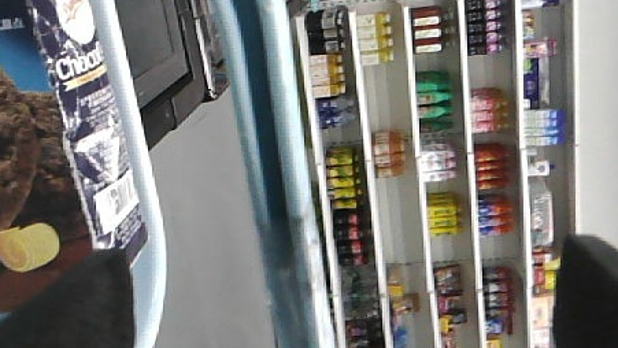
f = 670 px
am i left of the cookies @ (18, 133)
no
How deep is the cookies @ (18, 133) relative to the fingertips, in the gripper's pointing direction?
around 111 mm
